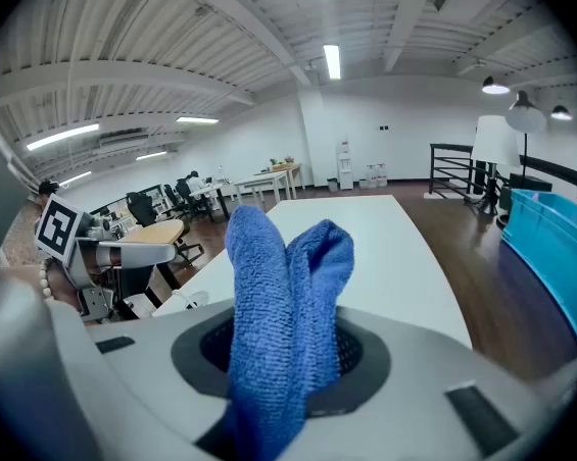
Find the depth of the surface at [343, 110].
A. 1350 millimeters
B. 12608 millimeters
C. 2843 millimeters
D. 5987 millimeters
C. 2843 millimeters
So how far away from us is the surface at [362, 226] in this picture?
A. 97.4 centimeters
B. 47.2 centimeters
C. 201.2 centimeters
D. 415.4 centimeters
B. 47.2 centimeters
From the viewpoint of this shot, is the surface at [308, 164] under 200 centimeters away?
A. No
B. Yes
A. No
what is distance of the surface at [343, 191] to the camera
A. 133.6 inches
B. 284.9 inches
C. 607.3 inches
A. 133.6 inches
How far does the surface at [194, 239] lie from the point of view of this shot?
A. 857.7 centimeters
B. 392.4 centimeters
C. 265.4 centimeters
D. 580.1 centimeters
C. 265.4 centimeters
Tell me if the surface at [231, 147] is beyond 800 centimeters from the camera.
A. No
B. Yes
A. No
